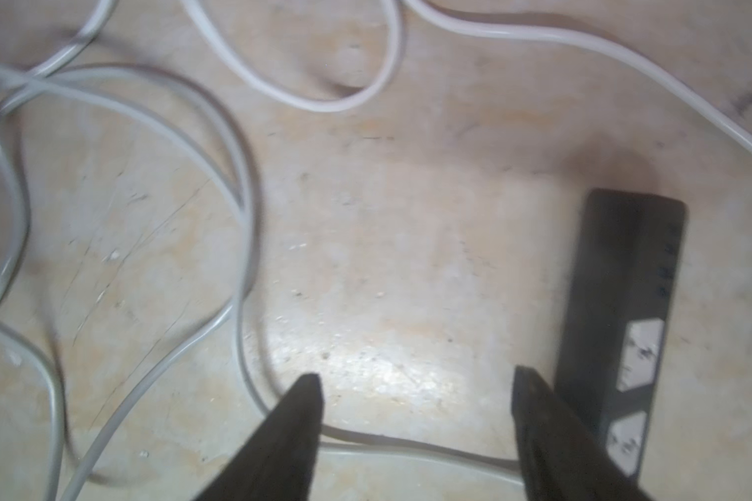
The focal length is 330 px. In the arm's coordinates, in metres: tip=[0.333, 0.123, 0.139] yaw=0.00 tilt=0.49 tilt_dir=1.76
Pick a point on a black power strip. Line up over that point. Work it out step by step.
Black power strip: at (634, 224)
Where the gripper would land: (434, 294)
Error right in the image ≈ 0.107 m
Error up in the image ≈ 0.046 m
Image right, in the arm's axes = (cos(yaw), sin(yaw)) = (cos(0.00), sin(0.00)) = (1.000, 0.000)
Image up, in the arm's axes = (-sin(yaw), cos(yaw)) = (0.000, 1.000)
Move = error right * image right + error up * image up = 0.107 * (1.000, 0.000) + 0.046 * (0.000, 1.000) = (0.107, 0.046) m
Goal = tip + move = (0.333, 0.123) + (0.107, 0.046) = (0.440, 0.169) m
Length of the move = sqrt(0.107^2 + 0.046^2) = 0.116 m
Lined up to begin with (within 0.02 m)? 0.116 >= 0.02, so no
